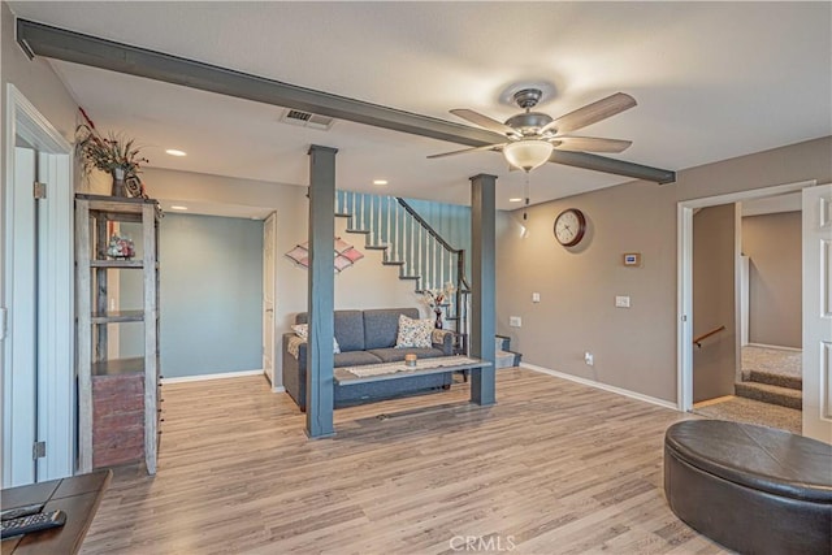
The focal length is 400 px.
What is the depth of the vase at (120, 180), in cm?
290.0
